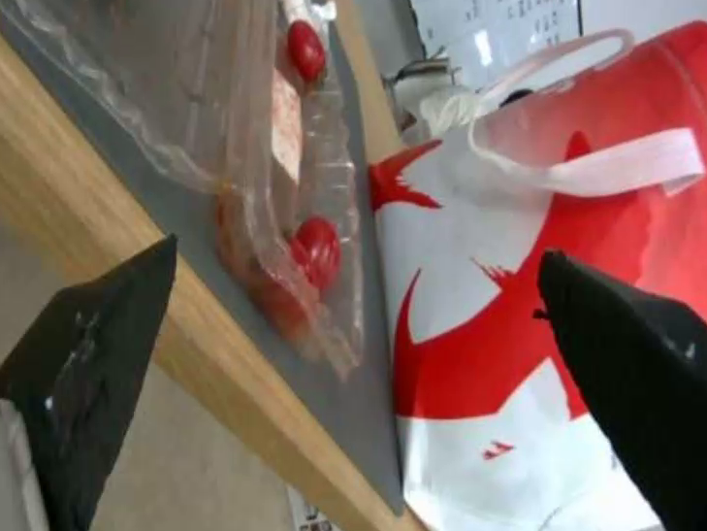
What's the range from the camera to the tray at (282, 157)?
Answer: approximately 23.8 centimetres
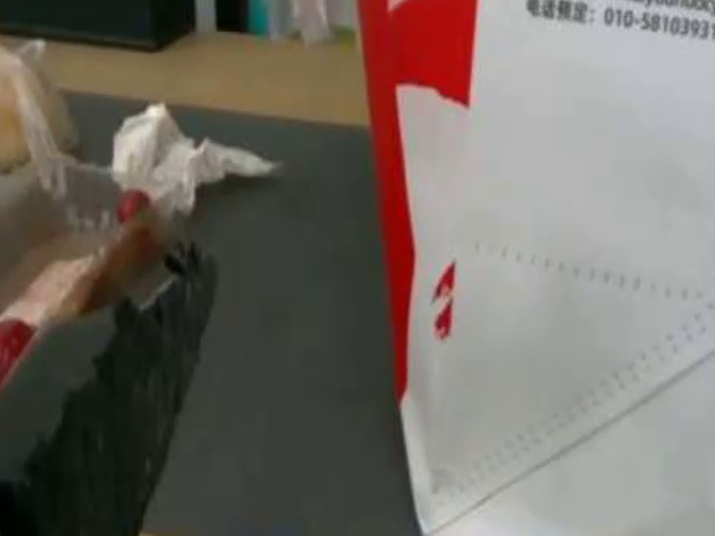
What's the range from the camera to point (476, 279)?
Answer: approximately 21.9 centimetres
